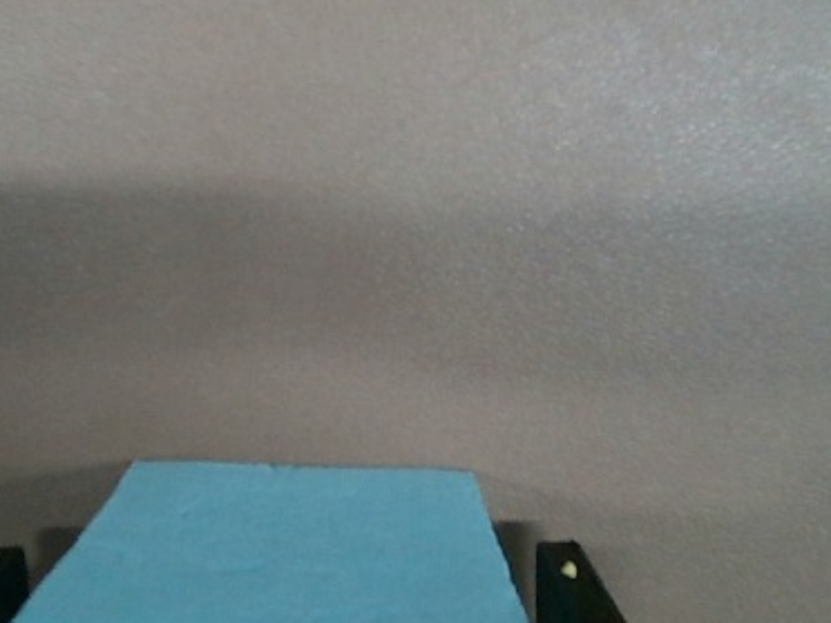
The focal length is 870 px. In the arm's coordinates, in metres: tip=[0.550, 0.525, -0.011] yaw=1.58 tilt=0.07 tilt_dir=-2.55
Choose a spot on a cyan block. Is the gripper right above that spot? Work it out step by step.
Cyan block: at (282, 599)
Where the gripper would land: (285, 557)
Offset right in the picture ≈ 0.005 m
Offset up in the picture ≈ 0.018 m, after correcting for the viewing angle (in raw pixels, the point is below the landing spot)
Picture right, in the arm's axes = (cos(yaw), sin(yaw)) = (cos(1.58), sin(1.58)) = (-0.009, 1.000)
Picture up, in the arm's axes = (-sin(yaw), cos(yaw)) = (-1.000, -0.009)
Move = offset right × picture right + offset up × picture up = 0.005 × (-0.009, 1.000) + 0.018 × (-1.000, -0.009) = (-0.018, 0.005) m
Goal = tip + move = (0.550, 0.525) + (-0.018, 0.005) = (0.532, 0.530) m
Length of the move = √((-0.018)² + 0.005²) = 0.019 m
Lined up (within 0.02 m)? 0.019 < 0.02, so yes
